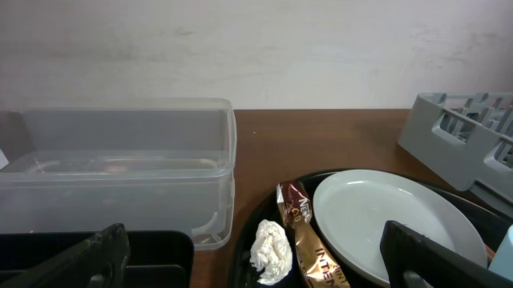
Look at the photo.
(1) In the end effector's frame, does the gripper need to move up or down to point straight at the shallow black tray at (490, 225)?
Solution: down
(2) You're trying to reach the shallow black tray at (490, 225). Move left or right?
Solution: right
